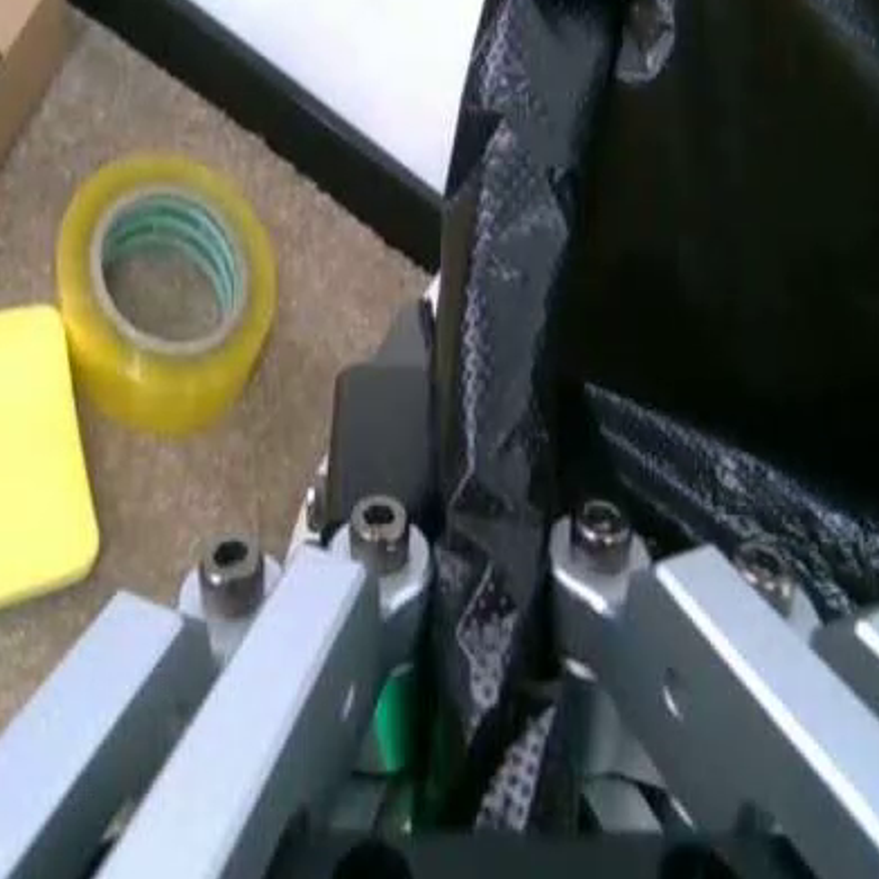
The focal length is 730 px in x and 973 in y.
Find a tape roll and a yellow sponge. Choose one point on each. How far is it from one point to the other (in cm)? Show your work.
Tape roll: at (145, 203), depth ≈ 42.7 cm
Yellow sponge: at (10, 468), depth ≈ 35.3 cm
Gap in the image plane ≈ 11.5 cm
Depth gap = 42.7 - 35.3 = 7.4 cm
Total distance = sqrt(gap in the image plane^2 + depth gap^2) = sqrt(11.5^2 + 7.4^2) = 13.7 cm
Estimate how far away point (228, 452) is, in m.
0.429
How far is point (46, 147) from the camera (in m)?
0.455
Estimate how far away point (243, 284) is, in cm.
42.7
